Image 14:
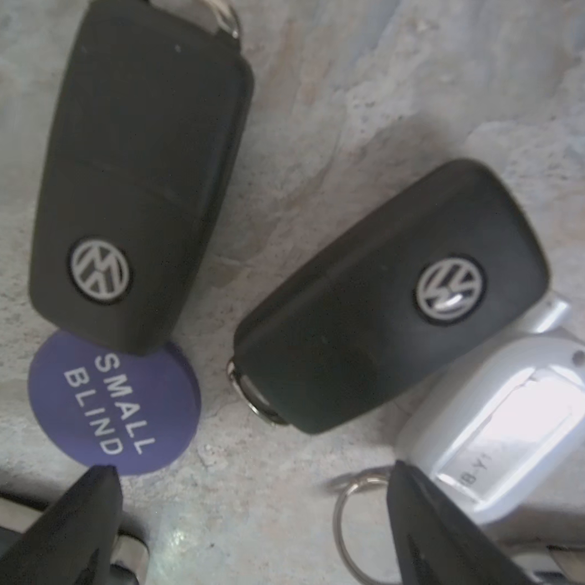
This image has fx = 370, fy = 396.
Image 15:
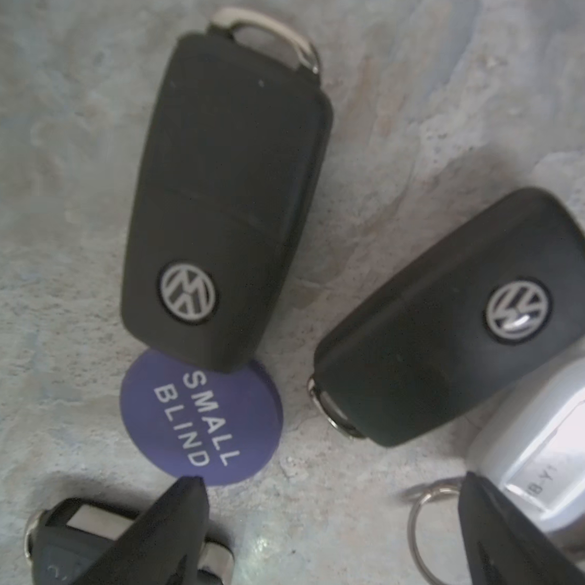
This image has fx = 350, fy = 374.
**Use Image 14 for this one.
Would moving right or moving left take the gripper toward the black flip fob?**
Right

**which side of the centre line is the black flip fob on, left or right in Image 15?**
Right

